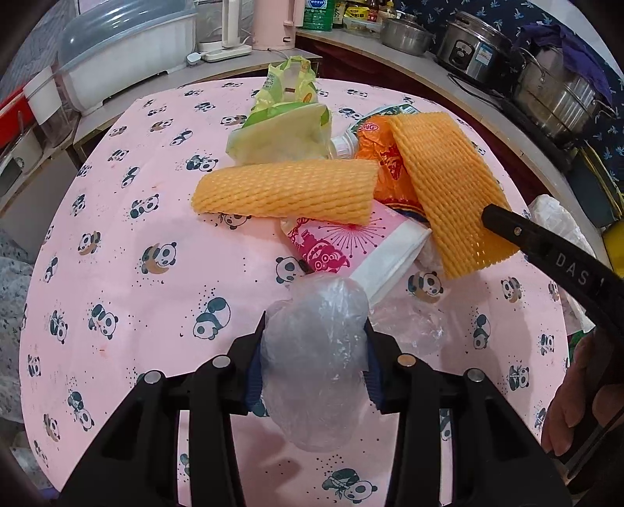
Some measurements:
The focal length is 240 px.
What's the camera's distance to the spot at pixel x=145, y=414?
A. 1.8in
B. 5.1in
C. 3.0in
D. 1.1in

A

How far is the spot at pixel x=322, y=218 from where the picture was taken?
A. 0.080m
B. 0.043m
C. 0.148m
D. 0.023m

C

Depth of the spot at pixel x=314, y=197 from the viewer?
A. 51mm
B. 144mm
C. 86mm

B

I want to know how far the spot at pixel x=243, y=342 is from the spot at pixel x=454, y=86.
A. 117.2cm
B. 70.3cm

B

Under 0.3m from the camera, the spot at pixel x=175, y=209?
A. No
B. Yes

B

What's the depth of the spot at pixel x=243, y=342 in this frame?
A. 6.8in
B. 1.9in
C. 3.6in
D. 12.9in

C

